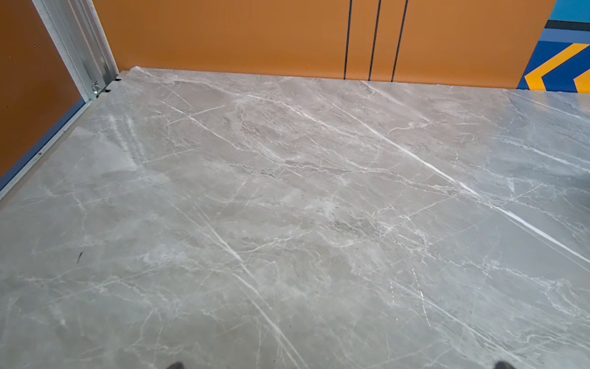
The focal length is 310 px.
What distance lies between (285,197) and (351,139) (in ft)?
0.36

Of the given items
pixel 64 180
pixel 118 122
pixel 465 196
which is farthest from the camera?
pixel 118 122

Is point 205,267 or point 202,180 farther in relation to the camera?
point 202,180

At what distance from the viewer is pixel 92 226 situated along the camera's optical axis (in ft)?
0.84

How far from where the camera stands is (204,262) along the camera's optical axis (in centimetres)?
22.8

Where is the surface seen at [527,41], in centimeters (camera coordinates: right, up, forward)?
(33.4, 19.3, 41.1)

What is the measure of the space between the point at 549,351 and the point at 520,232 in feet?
0.31

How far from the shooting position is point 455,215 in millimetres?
250

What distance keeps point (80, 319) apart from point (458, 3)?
0.49 metres

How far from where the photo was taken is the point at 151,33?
45.4 centimetres

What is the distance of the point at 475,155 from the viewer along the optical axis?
0.31m

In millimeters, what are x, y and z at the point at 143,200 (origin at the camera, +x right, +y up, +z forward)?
(-120, -13, 274)

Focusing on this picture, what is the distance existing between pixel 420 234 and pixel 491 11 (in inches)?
13.47

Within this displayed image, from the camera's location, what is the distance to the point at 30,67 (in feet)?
1.28

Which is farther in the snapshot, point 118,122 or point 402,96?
point 402,96

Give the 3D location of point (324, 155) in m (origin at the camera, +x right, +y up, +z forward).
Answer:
(0.031, 0.026, 0.313)

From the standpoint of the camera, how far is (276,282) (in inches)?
8.38

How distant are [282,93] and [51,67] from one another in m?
0.27

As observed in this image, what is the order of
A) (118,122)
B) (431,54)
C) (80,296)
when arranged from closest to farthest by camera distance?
(80,296) < (118,122) < (431,54)

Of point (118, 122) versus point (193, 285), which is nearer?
point (193, 285)

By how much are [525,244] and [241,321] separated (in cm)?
22.4

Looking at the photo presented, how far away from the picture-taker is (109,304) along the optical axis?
0.21 metres

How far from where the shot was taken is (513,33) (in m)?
0.41
